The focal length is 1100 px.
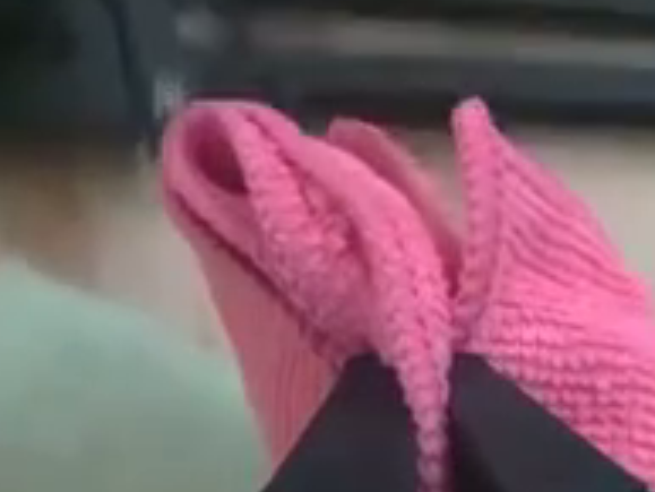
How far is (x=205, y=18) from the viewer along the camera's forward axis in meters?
0.36

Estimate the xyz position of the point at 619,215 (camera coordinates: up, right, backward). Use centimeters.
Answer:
(1.1, 10.0, -38.2)

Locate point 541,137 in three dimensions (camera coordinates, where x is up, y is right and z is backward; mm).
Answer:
(39, 76, -396)

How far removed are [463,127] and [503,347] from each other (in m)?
0.03

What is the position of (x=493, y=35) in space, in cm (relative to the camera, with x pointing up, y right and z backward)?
(8.1, 6.4, -42.6)

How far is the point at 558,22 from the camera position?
43.5cm

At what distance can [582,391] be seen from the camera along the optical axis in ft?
0.36

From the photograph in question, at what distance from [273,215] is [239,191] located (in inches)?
0.43

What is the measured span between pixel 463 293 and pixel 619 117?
1.041 ft

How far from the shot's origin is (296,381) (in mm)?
115

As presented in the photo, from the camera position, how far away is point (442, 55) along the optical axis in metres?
0.38

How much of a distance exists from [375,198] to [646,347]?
3.1cm

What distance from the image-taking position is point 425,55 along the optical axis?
0.38m

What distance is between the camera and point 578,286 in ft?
0.38

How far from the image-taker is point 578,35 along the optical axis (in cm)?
44.1

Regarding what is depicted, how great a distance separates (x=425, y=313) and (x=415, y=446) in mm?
20

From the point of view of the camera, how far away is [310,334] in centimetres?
11.2

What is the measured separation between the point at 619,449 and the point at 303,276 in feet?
0.11
